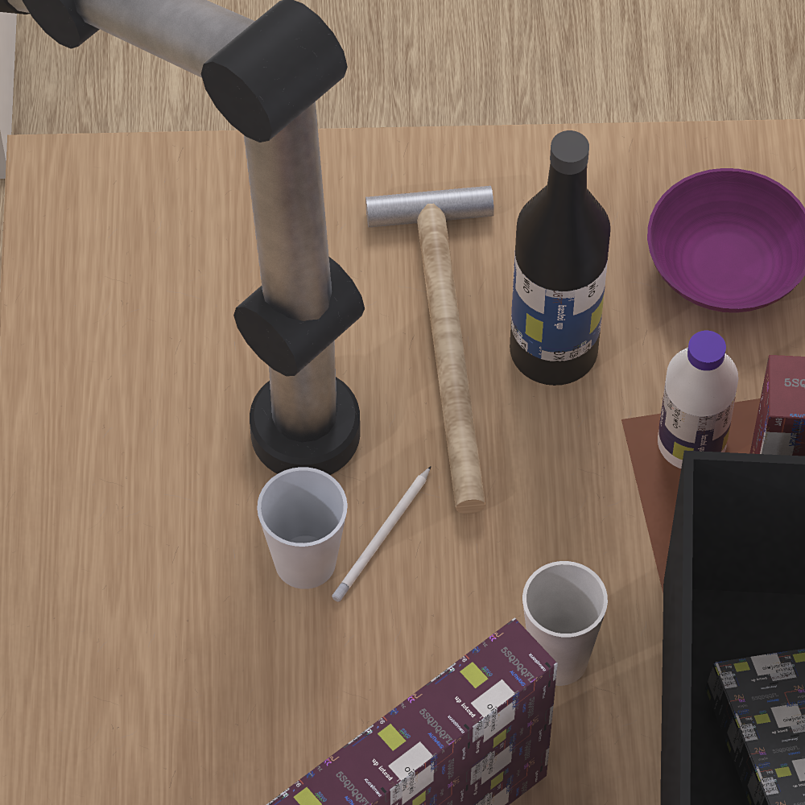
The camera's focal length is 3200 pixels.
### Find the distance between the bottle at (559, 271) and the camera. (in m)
That's 2.56 meters.

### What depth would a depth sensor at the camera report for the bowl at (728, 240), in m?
Its depth is about 2.79 meters.

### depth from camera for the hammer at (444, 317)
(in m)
About 2.72 meters from the camera.

